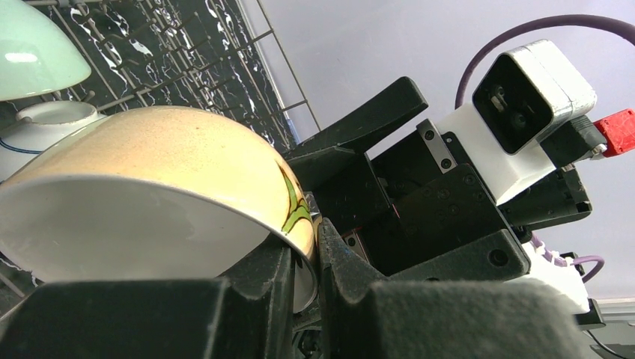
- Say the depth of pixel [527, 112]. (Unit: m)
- Around 0.155 m.
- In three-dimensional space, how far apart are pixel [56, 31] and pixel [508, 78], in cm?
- Around 30.6 cm.
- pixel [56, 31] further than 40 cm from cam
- Nope.
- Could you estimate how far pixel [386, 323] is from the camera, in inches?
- Around 1.2 in.
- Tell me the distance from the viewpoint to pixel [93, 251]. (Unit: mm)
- Around 151 mm.
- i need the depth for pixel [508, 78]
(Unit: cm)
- Around 15.8 cm.
